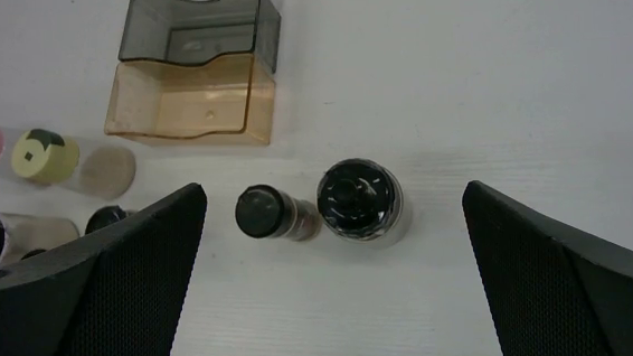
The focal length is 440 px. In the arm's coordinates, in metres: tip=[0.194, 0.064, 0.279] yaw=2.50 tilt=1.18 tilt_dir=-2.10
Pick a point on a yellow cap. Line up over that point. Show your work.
Yellow cap: at (45, 156)
Going straight down, the gripper lands at: (418, 231)
Error right in the picture ≈ -0.325 m
Error up in the picture ≈ 0.066 m
Picture right, in the arm's axes = (cos(yaw), sin(yaw)) = (cos(2.50), sin(2.50)) = (-0.801, 0.598)
Picture up, in the arm's axes = (-sin(yaw), cos(yaw)) = (-0.598, -0.801)
Move = error right × picture right + error up × picture up = -0.325 × (-0.801, 0.598) + 0.066 × (-0.598, -0.801) = (0.221, -0.247) m
Target = tip + move = (0.194, 0.064) + (0.221, -0.247) = (0.415, -0.183) m
Length of the move = √(0.221² + (-0.247)²) = 0.331 m
Already lined up (within 0.02 m)? 0.331 ≥ 0.02, so no
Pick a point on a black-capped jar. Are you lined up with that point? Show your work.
Black-capped jar: at (364, 205)
Going straight down, the gripper lands at: (418, 231)
Error right in the picture ≈ -0.025 m
Error up in the picture ≈ 0.011 m
Picture right, in the arm's axes = (cos(yaw), sin(yaw)) = (cos(2.50), sin(2.50)) = (-0.801, 0.598)
Picture up, in the arm's axes = (-sin(yaw), cos(yaw)) = (-0.598, -0.801)
Move = error right × picture right + error up × picture up = -0.025 × (-0.801, 0.598) + 0.011 × (-0.598, -0.801) = (0.013, -0.024) m
Target = tip + move = (0.194, 0.064) + (0.013, -0.024) = (0.207, 0.040) m
Length of the move = √(0.013² + (-0.024)²) = 0.027 m
Lined up (within 0.02 m)? 0.027 ≥ 0.02, so no
